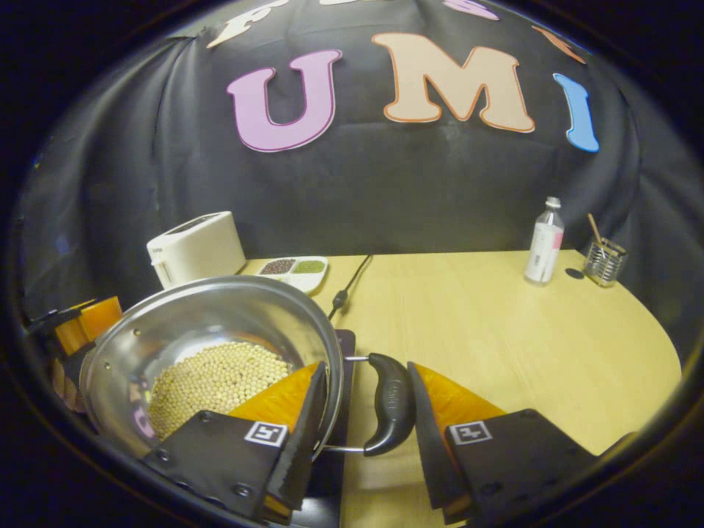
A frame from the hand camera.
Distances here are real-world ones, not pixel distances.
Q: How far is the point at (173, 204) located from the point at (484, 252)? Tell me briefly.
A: I get 35.6 in.
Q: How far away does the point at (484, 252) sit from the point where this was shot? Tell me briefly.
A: Somewhere near 20.9 in.
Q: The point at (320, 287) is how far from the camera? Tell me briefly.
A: 18.0 in from the camera.
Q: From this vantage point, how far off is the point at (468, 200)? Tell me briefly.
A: The point at (468, 200) sits about 18.8 in away.
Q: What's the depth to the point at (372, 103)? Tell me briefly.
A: Somewhere near 15.2 in.
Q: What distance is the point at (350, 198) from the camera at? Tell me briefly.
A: The depth is 20.3 in.
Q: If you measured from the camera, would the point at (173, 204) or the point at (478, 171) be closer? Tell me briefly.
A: That would be the point at (478, 171).
